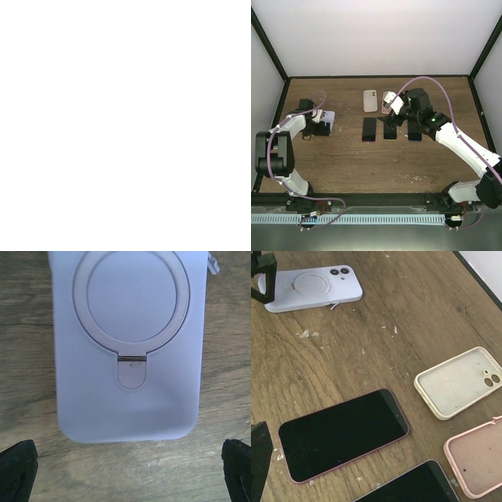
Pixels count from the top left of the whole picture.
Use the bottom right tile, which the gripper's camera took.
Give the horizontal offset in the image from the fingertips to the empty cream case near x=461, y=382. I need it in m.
Roughly 0.084 m right for the empty cream case near x=461, y=382.
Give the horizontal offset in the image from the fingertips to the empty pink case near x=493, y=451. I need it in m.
Roughly 0.119 m right for the empty pink case near x=493, y=451.
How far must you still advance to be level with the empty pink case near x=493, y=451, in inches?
8.2 in more.
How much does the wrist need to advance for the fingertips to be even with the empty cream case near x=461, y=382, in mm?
Approx. 290 mm.
